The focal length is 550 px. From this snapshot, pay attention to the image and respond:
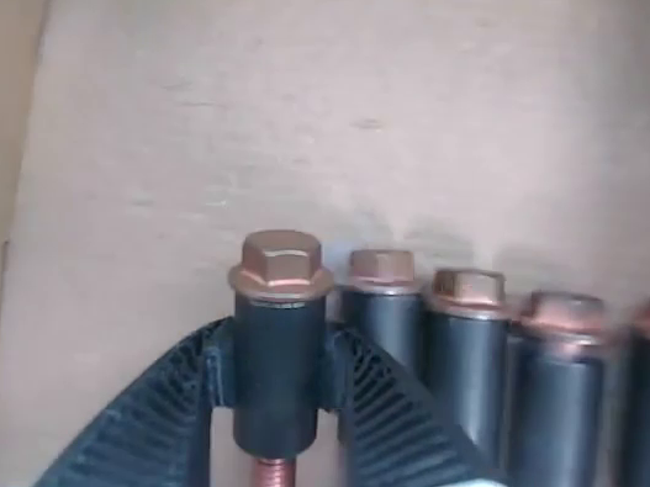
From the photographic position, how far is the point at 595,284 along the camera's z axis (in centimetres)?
14.0

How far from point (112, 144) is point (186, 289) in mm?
47

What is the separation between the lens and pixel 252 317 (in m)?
0.111

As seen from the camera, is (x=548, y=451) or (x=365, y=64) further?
(x=365, y=64)

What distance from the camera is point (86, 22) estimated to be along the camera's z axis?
166mm

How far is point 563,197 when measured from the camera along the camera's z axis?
142mm

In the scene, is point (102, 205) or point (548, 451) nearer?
point (548, 451)

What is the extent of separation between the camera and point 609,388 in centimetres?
13.9

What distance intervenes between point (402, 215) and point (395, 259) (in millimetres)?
17

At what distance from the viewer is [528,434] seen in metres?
0.131

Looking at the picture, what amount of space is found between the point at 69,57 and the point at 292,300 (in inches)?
4.40

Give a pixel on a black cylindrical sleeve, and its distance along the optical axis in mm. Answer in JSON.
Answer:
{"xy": [275, 332], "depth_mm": 111}

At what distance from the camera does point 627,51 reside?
140 mm

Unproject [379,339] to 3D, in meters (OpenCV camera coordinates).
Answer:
(0.013, 0.023, 0.134)

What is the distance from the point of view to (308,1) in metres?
0.155

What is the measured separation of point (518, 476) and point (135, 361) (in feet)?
0.347

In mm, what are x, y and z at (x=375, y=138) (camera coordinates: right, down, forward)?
(14, -29, 151)

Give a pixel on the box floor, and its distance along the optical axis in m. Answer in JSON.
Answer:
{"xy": [310, 85], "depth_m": 0.154}

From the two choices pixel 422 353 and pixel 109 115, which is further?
pixel 109 115
